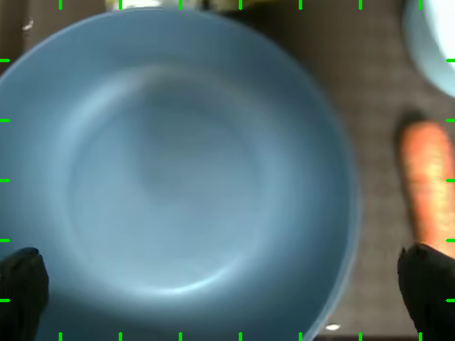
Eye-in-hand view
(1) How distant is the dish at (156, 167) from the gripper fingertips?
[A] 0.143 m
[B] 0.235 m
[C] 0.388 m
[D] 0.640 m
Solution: [A]
